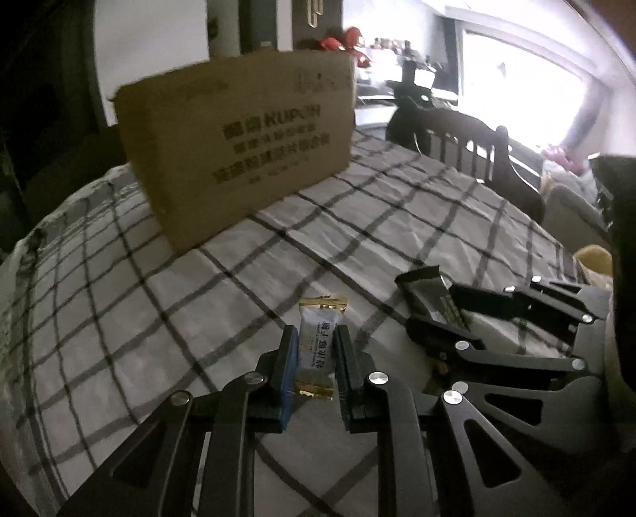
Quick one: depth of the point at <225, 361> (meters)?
0.132 meters
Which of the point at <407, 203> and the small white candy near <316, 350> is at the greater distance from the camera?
the point at <407, 203>
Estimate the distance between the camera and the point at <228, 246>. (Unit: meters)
0.199 meters
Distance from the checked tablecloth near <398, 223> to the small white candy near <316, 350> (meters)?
0.154 meters
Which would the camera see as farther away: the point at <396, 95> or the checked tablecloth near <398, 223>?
the point at <396, 95>
